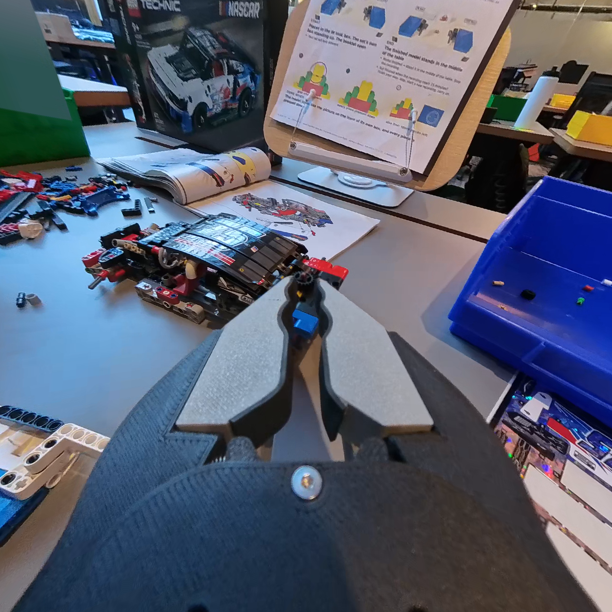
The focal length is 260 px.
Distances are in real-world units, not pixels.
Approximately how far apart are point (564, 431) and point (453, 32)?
1.684ft

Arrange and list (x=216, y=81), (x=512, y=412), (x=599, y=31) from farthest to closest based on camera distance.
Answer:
(x=599, y=31)
(x=216, y=81)
(x=512, y=412)

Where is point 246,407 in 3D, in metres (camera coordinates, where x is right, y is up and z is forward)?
(-0.016, -0.027, 0.068)

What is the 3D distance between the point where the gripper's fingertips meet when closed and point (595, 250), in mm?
435

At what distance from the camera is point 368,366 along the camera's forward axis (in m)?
0.08

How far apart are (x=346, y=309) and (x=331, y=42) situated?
52.1 cm

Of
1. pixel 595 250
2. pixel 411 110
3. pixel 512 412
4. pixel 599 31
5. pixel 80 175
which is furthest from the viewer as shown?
pixel 599 31

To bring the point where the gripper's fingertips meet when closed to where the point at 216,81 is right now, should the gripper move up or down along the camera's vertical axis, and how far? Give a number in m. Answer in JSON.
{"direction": "up", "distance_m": 0.455}

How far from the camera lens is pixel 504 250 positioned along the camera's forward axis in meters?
0.39

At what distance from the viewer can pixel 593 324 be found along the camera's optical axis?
283 millimetres

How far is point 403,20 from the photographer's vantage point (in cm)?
38.0

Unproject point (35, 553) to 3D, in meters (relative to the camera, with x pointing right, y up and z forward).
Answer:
(-0.127, -0.117, 0.121)

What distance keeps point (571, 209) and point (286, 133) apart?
442 millimetres

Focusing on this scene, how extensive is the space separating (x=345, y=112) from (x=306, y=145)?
8.0cm

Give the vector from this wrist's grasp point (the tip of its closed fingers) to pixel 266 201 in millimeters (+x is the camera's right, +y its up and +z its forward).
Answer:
(-66, 159, 275)

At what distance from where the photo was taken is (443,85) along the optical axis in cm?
37.9

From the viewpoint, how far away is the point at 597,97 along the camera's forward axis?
7.436ft

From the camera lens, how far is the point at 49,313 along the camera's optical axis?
0.734 ft

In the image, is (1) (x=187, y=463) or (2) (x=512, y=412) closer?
(1) (x=187, y=463)

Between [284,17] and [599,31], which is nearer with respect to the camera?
[284,17]

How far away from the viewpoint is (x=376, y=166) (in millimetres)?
406

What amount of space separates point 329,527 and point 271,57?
2.136 feet

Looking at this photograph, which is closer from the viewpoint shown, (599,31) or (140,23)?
(140,23)

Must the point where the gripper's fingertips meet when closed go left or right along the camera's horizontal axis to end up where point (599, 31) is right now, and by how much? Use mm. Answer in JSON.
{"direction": "right", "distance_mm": 4303}

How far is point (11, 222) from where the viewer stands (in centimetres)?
32.0

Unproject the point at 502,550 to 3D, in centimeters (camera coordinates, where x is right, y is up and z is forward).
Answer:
(3.2, -4.0, 4.2)

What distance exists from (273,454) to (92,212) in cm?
39.3
